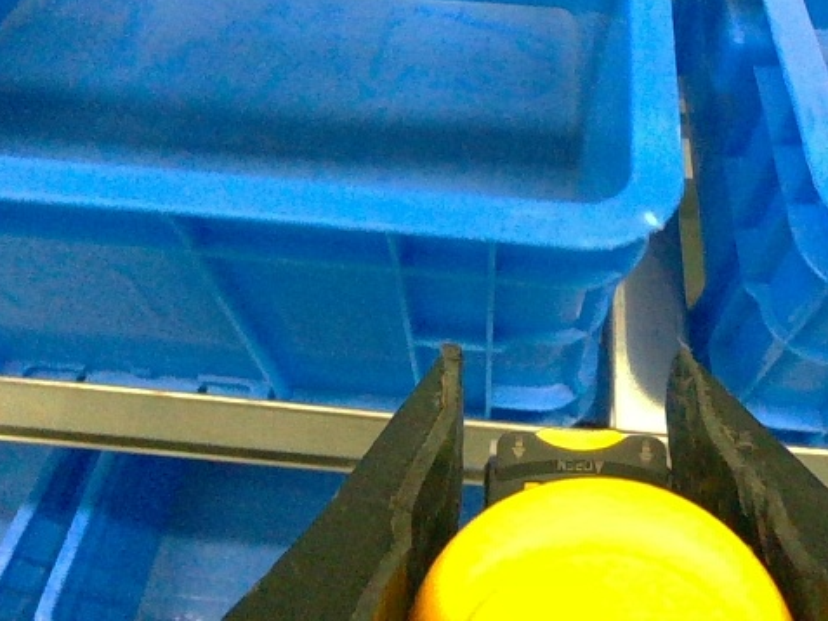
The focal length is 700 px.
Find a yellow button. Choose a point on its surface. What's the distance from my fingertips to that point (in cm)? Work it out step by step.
Where the fingertips would meet: pixel (566, 374), depth ≈ 10.1 cm
Yellow button: pixel (594, 559), depth ≈ 6.6 cm
Ahead = object depth - fingertip depth = 6.6 - 10.1 = -3.5 cm
Right of the fingertips ≈ 0.0 cm
Down from the fingertips ≈ 1.0 cm
Straight-line distance = √(ahead² + right² + down²) = √((-3.5)² + 0.0² + 1.0²) = 3.6 cm
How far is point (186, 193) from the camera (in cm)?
19.0
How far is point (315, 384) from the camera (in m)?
0.295
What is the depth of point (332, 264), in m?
0.209
